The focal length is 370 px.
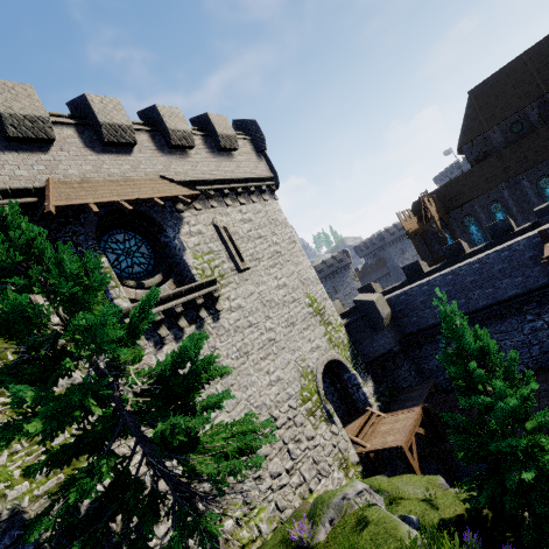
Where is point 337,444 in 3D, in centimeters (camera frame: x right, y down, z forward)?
(283, 757, 1599)

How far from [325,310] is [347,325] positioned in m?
1.95

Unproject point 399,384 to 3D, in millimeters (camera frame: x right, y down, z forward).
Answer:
(7529, 6601, 21517)

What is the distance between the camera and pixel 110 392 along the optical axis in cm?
726

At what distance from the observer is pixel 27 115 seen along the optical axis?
40.2 feet

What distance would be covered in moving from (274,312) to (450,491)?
33.7 feet

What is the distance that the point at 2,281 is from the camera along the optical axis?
772 cm

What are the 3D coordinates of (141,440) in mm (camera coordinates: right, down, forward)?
(-2680, 3398, 7701)

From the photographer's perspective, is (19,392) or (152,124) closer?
(19,392)

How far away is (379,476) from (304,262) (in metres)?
11.2

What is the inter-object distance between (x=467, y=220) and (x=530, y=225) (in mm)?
22407

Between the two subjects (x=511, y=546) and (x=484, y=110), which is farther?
(x=484, y=110)

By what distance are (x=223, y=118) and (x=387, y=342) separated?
15.1m

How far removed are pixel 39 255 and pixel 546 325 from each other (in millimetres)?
21809

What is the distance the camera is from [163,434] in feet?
24.3

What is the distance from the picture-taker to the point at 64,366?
7.60 metres

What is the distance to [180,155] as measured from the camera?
1696cm

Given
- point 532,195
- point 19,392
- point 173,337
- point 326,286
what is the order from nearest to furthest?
point 19,392, point 173,337, point 532,195, point 326,286

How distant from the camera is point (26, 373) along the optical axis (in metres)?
7.23

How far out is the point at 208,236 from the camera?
16.6m

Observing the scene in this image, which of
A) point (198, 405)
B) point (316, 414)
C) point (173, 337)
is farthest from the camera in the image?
point (316, 414)

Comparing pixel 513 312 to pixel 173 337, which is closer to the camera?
pixel 173 337

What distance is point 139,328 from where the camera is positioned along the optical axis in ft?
25.5
